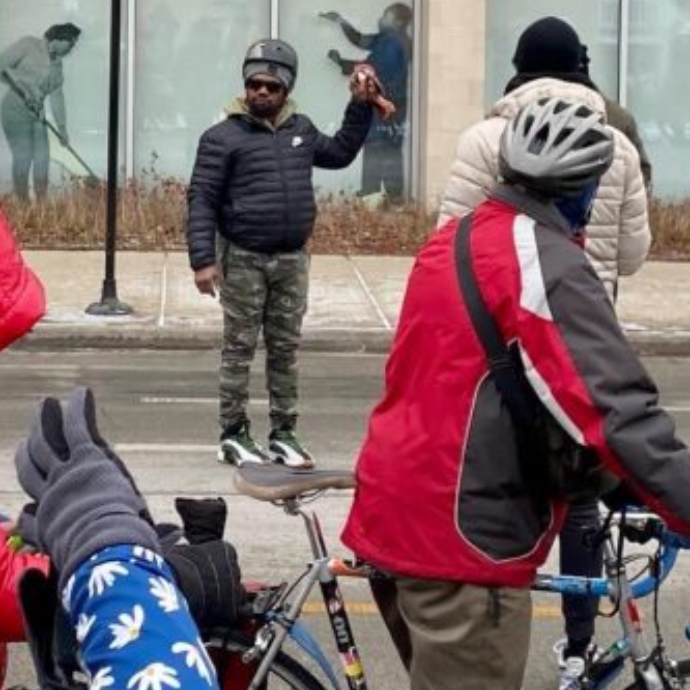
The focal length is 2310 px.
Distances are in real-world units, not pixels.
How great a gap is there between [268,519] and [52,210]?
10624 mm

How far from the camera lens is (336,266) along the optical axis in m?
18.8

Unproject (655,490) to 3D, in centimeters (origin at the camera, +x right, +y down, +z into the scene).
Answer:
(58, 27, 438)

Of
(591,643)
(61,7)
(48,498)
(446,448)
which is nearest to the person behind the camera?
(48,498)

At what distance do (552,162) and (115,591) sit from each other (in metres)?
2.44

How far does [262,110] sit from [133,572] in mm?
9199

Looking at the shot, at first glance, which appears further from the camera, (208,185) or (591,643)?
(208,185)

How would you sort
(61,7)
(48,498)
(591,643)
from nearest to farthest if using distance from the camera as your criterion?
(48,498) < (591,643) < (61,7)

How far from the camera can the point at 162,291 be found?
17301 millimetres

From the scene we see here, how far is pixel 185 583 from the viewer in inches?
131

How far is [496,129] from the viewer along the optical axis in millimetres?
7460

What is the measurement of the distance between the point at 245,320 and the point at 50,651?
8852 mm

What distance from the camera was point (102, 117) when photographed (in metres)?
21.5

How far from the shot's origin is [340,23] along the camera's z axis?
21.6 meters

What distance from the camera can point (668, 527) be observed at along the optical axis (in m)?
4.71

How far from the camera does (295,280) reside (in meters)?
11.5

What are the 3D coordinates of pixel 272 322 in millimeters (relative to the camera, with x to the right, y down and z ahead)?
(-362, -114, 11526)

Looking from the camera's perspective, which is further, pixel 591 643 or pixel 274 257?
pixel 274 257

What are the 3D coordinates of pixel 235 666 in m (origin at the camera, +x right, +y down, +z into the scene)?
(-0.23, 0.68, 4.91)

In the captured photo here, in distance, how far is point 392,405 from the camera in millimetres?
4655

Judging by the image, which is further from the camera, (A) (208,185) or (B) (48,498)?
(A) (208,185)

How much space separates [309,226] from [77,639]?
934 centimetres

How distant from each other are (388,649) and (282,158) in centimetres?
424
